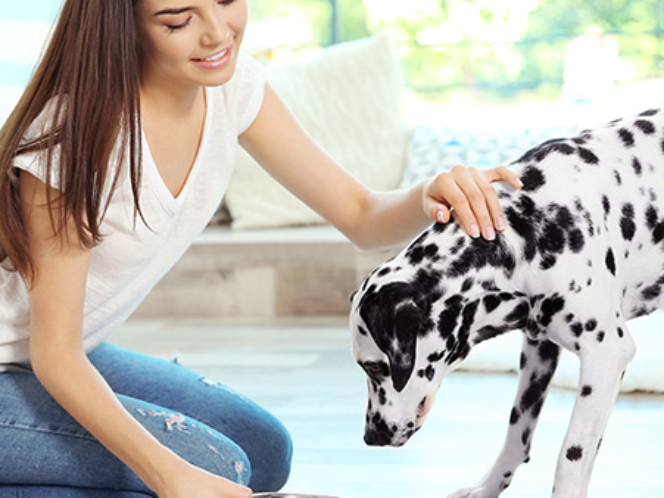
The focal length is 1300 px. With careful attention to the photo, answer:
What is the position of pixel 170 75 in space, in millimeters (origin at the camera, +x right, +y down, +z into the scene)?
(-252, -269, 2022)

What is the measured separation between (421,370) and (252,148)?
0.65 m

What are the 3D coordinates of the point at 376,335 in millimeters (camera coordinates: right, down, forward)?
(63, 123, 1854)

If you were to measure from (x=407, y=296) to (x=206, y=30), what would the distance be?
49 centimetres

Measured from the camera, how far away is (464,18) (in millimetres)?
6178

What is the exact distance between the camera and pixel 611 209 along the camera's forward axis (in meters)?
1.94

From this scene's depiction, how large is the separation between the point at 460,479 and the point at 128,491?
0.68 meters

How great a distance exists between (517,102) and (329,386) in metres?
2.57

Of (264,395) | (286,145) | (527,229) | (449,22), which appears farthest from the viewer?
(449,22)

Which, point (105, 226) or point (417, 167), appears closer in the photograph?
point (105, 226)

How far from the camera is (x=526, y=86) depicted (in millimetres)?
5528

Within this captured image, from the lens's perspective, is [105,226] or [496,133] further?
[496,133]

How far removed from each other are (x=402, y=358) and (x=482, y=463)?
0.86m

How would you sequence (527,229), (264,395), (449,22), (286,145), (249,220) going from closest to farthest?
(527,229)
(286,145)
(264,395)
(249,220)
(449,22)

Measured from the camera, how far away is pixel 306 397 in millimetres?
3271

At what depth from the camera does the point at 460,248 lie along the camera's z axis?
1.88m

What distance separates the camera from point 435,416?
10.0ft

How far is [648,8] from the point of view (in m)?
6.35

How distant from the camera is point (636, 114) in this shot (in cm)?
209

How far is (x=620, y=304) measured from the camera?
197 centimetres

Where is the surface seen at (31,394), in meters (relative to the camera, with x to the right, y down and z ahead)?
(-0.51, 0.25, 2.22)

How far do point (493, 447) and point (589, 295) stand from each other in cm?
95
